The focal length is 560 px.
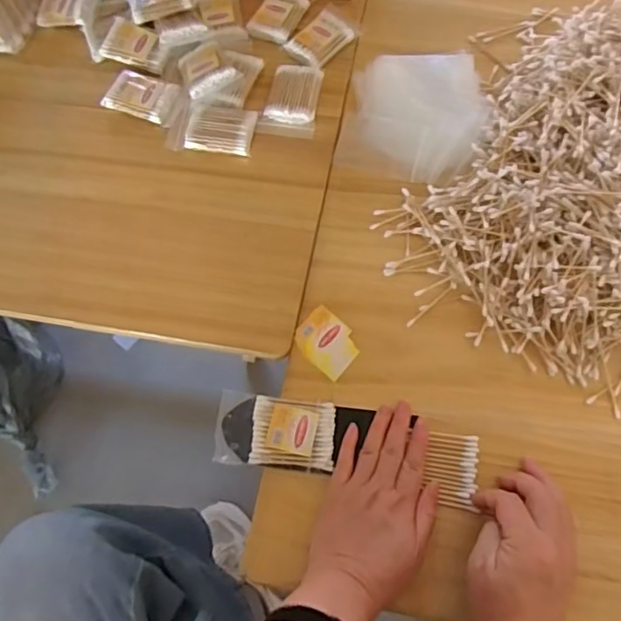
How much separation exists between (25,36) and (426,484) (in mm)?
710

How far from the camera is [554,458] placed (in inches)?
20.10

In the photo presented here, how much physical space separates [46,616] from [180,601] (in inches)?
5.67

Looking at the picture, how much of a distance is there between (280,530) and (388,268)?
10.36 inches

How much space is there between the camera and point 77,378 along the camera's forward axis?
1.078 metres

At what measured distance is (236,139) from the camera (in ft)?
2.035

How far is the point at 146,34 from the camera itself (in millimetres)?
671

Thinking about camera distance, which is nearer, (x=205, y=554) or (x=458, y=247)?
(x=458, y=247)

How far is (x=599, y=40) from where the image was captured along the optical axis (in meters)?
0.549

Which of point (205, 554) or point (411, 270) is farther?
point (205, 554)

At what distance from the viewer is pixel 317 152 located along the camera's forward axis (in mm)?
622

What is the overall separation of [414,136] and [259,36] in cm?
24.0

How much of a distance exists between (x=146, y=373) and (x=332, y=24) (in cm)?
71.3

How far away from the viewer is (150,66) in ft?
2.172

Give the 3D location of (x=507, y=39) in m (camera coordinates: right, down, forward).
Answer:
(0.242, -0.332, 0.646)

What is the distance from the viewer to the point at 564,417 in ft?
1.701

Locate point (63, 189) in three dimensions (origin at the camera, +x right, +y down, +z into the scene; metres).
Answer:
(-0.272, -0.138, 0.636)

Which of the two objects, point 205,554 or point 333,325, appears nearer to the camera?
point 333,325

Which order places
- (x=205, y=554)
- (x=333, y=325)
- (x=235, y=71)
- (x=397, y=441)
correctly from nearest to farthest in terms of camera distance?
(x=397, y=441) < (x=333, y=325) < (x=235, y=71) < (x=205, y=554)

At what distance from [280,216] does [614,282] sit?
0.338m

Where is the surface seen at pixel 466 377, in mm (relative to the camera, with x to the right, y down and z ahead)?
(151, 62, 537)

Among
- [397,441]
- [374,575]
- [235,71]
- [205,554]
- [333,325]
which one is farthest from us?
[205,554]

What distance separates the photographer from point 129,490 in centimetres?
99.7
